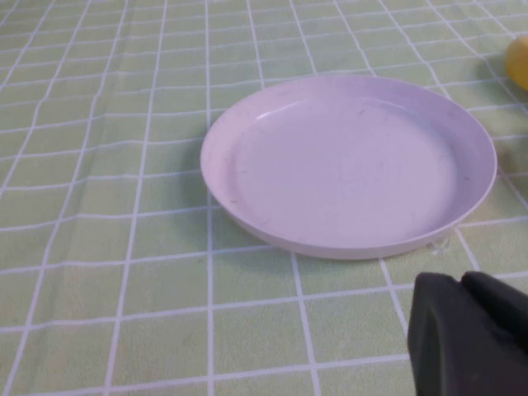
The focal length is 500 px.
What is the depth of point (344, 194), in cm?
30.8
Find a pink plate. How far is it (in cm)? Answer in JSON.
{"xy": [343, 167], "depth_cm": 32.7}
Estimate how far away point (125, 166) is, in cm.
35.0
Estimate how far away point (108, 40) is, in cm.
50.9
